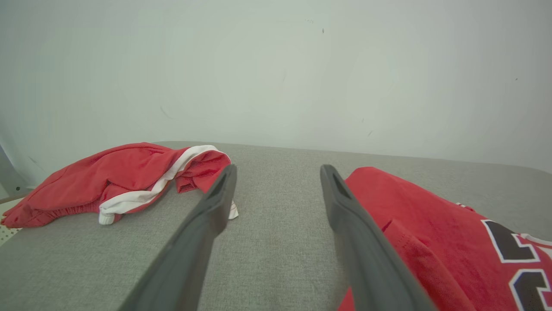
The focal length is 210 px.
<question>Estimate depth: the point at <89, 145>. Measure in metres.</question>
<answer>Looks like 0.579 m.</answer>
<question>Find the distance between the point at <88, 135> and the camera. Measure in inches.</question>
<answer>It's about 22.3 in away.</answer>
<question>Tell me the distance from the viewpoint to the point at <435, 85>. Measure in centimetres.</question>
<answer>51.7 cm from the camera.</answer>
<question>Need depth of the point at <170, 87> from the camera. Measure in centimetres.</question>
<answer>51.5 cm or so.</answer>
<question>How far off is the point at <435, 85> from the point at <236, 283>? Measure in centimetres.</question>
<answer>Looks like 63.4 cm.</answer>
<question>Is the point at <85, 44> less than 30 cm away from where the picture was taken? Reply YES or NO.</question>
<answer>NO.</answer>
